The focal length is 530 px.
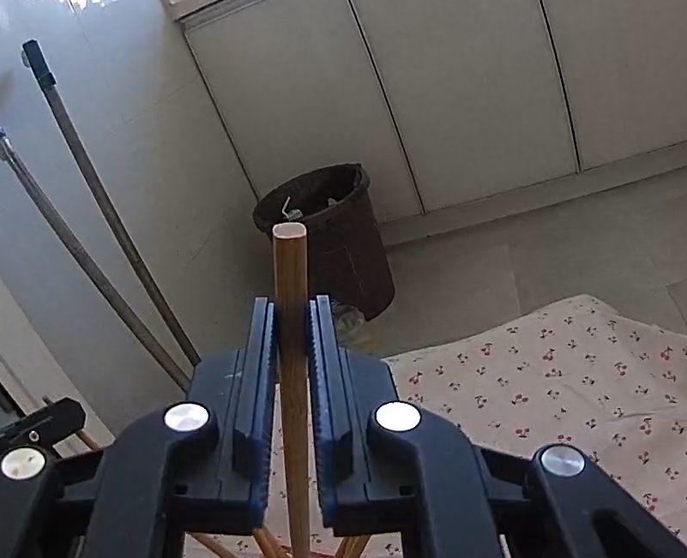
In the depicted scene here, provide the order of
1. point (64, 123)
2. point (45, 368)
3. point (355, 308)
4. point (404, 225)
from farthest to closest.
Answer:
point (404, 225) → point (355, 308) → point (64, 123) → point (45, 368)

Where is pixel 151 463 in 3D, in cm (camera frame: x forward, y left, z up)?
(7.1, 2.7, -2.8)

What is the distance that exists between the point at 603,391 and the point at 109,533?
0.520 metres

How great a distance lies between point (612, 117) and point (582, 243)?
1.005ft

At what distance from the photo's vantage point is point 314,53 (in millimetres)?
1101

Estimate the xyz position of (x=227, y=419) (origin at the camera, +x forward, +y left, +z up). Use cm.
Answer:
(8.3, 1.8, -2.3)

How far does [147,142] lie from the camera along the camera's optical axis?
940 mm

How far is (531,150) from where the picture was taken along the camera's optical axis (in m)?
1.166

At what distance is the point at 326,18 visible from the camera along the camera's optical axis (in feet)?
3.445

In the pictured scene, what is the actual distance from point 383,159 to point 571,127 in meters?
0.459

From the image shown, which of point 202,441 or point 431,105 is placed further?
point 431,105

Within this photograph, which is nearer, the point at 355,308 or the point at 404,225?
the point at 355,308

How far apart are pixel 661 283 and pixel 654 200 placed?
1.007ft

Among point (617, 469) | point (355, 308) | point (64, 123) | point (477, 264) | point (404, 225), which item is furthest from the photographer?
point (404, 225)

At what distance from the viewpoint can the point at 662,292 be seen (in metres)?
0.888

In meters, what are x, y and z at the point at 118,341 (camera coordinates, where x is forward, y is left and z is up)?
(0.784, 0.351, -0.109)

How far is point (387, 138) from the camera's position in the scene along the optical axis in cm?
119.5

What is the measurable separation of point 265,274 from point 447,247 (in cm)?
45.7

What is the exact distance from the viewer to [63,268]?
69.5 centimetres

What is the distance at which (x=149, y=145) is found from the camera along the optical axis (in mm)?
946

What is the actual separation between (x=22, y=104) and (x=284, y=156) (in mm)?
700

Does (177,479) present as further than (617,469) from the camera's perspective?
No

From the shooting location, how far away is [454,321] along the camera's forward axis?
1.078m
